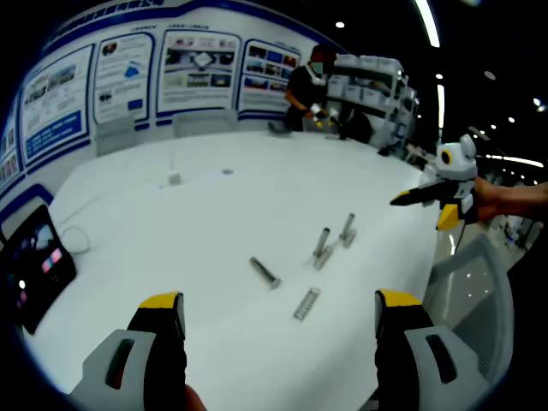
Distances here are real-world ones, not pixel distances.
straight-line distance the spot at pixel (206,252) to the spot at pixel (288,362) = 20.7 cm.
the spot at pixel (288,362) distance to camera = 15.3 cm.
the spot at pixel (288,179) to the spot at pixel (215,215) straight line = 27.6 cm.
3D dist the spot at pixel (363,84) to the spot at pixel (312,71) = 248.9 cm.
